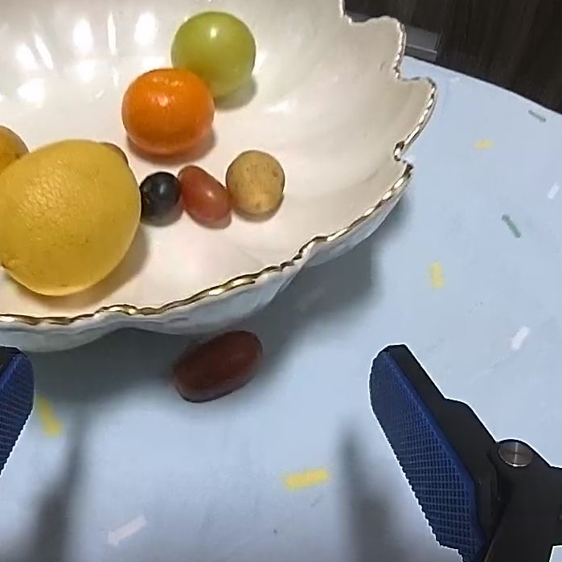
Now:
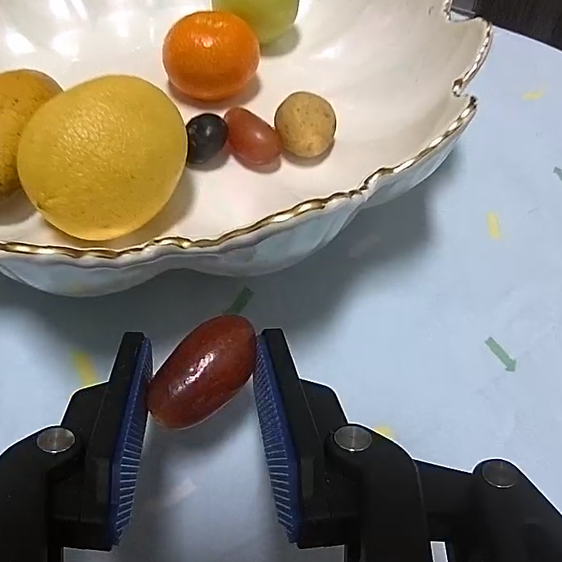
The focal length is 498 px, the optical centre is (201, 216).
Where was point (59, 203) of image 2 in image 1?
[20, 264]
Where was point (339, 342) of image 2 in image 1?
[281, 391]
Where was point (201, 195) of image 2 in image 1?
[155, 250]
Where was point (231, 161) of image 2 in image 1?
[184, 217]
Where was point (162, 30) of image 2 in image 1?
[123, 82]
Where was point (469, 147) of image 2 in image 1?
[417, 199]
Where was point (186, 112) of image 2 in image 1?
[142, 172]
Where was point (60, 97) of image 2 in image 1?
[23, 161]
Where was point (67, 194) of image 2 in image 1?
[28, 256]
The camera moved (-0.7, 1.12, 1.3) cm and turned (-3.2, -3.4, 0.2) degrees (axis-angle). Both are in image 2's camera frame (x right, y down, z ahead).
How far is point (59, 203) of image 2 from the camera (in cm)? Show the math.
Match in image 1: (20, 264)
Lens distortion: too large to triangulate
Depth by eye ≈ 15.2 cm
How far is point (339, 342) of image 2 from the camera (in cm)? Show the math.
Match in image 1: (281, 391)
Lens distortion: too large to triangulate
Depth by eye ≈ 15.8 cm
